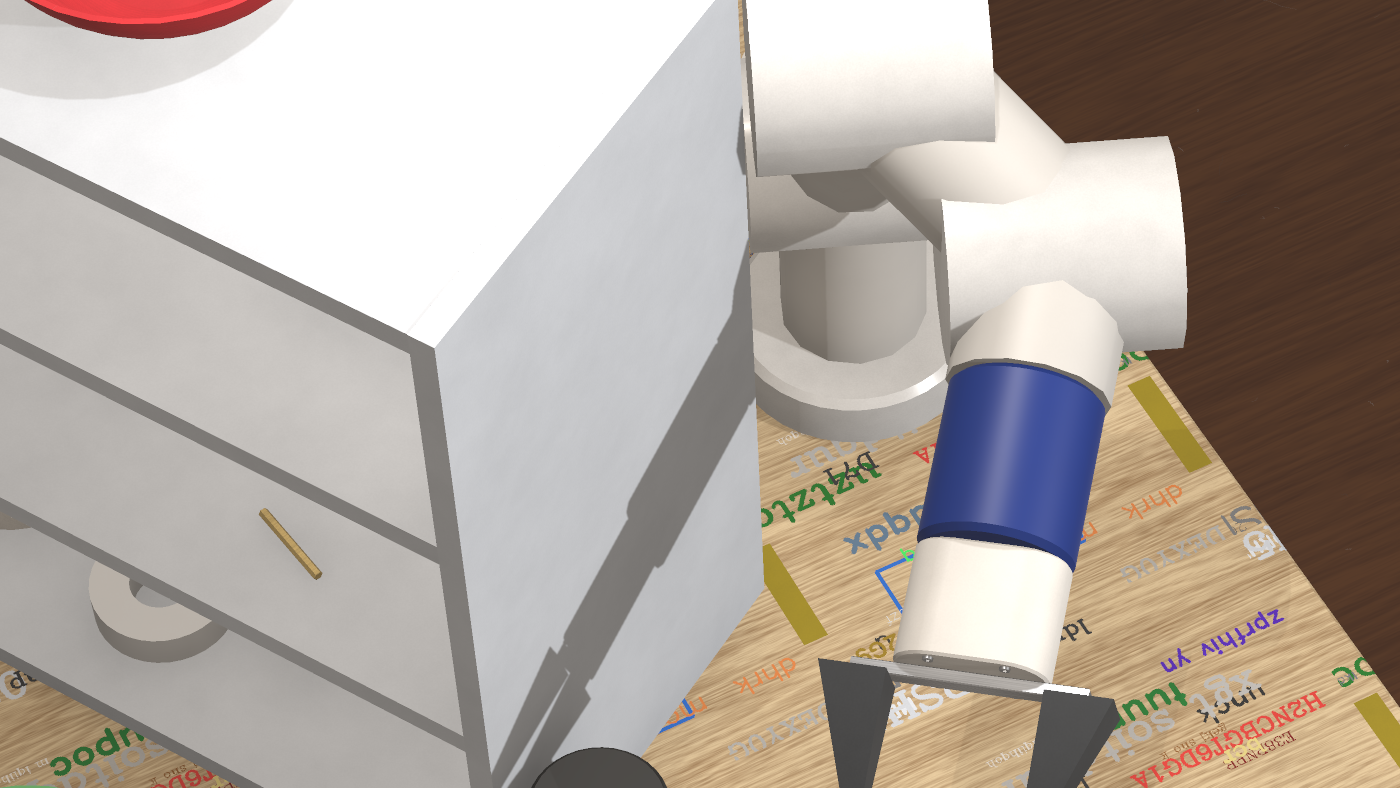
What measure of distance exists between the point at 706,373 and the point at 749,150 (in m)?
0.154

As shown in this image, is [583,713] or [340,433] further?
[583,713]

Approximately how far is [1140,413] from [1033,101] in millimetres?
1228

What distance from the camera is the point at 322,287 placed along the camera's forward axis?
6.349 ft

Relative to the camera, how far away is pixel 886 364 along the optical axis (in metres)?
2.432

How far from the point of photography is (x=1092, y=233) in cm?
211.2

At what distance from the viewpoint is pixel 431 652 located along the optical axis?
2.185m

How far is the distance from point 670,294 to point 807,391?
318 millimetres

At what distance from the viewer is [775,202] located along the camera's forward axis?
231.3cm

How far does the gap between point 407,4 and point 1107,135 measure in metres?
1.667

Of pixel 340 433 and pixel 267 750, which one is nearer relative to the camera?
pixel 340 433

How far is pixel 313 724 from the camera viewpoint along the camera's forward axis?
2.341 meters

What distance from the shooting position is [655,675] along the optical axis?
7.570 feet

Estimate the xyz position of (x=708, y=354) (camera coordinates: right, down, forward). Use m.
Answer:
(0.004, -0.018, 2.188)

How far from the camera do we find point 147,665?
236.5cm

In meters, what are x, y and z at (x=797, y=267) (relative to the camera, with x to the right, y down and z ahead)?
(0.048, -0.063, 2.389)

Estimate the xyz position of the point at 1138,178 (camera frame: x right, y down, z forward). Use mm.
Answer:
(193, -95, 2122)

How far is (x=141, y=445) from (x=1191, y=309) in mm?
1419

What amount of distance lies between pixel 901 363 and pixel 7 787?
0.500 metres

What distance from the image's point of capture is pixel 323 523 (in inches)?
87.80
